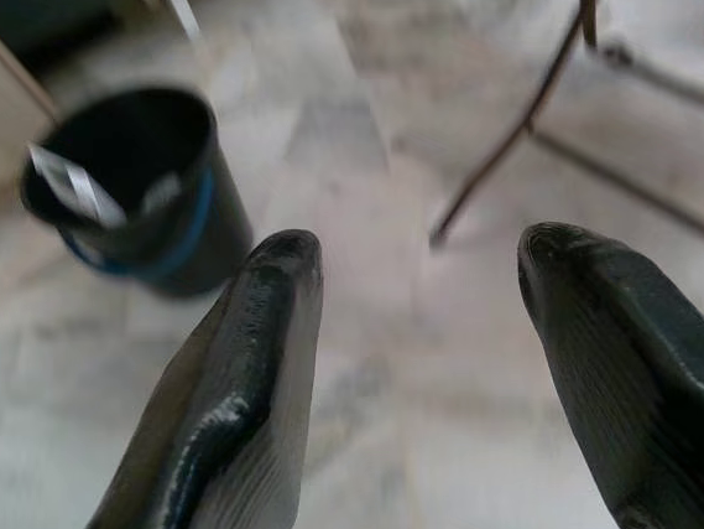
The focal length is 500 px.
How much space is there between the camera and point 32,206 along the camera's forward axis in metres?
0.767

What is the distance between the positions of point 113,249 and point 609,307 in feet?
2.636

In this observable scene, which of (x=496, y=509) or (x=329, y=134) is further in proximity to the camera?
(x=329, y=134)

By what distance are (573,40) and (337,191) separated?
1.613 ft

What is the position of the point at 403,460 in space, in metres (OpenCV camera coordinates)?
(0.076, 0.289, 0.748)

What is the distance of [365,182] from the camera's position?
100.4 cm

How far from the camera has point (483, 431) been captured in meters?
0.756

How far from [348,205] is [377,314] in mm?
240

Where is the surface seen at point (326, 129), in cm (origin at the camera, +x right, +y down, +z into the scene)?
(-5.9, -29.6, 109.7)

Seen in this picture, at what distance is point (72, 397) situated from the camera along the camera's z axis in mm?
879

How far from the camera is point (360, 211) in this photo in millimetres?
971

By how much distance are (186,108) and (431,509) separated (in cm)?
72.6

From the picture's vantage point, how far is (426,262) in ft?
2.947

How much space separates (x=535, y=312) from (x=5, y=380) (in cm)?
106.2

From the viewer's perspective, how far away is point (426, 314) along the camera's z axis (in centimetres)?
85.3

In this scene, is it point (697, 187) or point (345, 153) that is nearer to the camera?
point (697, 187)

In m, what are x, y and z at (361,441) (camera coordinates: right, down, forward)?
(0.014, 0.268, 0.768)

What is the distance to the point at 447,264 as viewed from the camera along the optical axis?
89.0cm

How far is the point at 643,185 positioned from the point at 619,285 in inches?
37.60

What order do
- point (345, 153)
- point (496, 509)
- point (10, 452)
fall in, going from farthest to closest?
1. point (345, 153)
2. point (10, 452)
3. point (496, 509)

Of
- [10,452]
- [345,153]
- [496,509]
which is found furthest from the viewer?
[345,153]

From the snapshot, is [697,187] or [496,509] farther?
[697,187]

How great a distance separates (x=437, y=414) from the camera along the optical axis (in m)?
0.775
